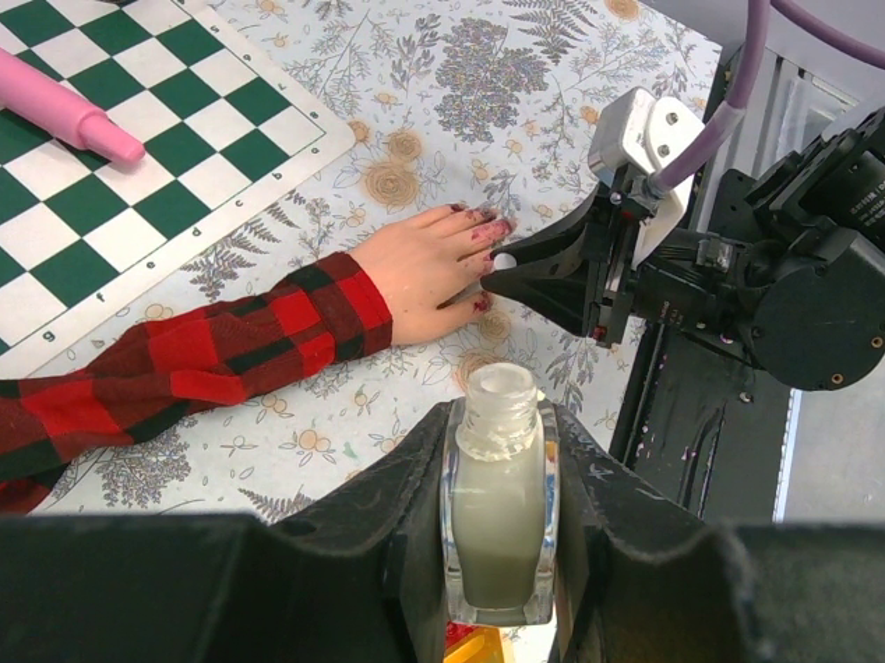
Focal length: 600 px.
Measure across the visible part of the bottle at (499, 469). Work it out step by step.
Real span ≈ 5.1 cm
Opposite edges: (499, 363), (499, 624)
Span in the image = 624 − 363 = 261 px
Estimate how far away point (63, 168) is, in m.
0.41
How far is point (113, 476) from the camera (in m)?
0.35
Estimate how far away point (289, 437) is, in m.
0.39
